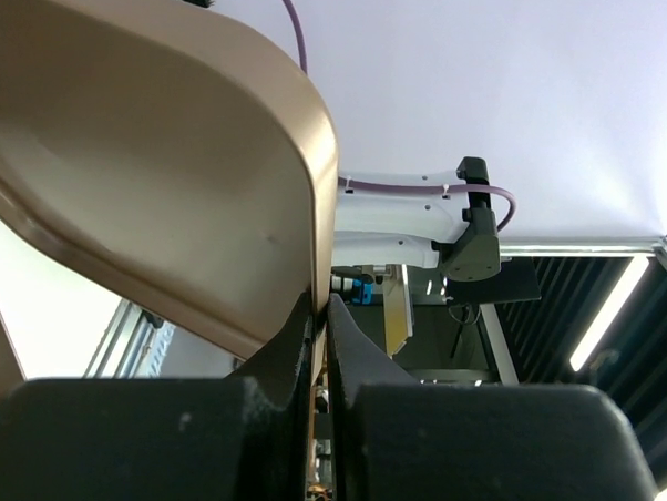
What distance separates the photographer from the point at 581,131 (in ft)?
2.549

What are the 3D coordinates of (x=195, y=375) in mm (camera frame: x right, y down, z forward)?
(-215, 194, 673)

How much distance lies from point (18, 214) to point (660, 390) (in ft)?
10.487

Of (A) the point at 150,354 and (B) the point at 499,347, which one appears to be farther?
(B) the point at 499,347

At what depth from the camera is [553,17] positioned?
2.126 feet

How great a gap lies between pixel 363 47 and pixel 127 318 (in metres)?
0.524

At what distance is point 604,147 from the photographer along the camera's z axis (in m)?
0.799

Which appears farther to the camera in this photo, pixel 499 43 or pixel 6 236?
pixel 499 43

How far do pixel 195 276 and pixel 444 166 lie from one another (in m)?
0.725

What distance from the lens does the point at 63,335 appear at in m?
0.353

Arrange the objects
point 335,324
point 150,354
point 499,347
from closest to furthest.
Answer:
point 335,324, point 150,354, point 499,347

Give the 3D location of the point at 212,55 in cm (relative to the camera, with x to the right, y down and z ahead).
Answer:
(-2.4, -3.8, 8.4)

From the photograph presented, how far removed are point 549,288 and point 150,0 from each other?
4008 mm

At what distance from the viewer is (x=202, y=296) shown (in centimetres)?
18.9

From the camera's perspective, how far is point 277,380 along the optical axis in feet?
0.249

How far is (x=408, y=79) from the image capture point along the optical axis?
715 mm

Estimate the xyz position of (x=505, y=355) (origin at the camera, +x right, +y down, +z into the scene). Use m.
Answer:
(1.567, 0.953, 3.968)

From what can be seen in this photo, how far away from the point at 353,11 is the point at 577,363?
3.279 meters

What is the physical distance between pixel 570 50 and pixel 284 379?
791mm

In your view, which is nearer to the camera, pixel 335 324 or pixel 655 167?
pixel 335 324

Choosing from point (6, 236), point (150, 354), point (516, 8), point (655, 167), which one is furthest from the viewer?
point (655, 167)

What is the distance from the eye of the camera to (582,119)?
29.98 inches

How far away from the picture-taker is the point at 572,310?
337.1 cm
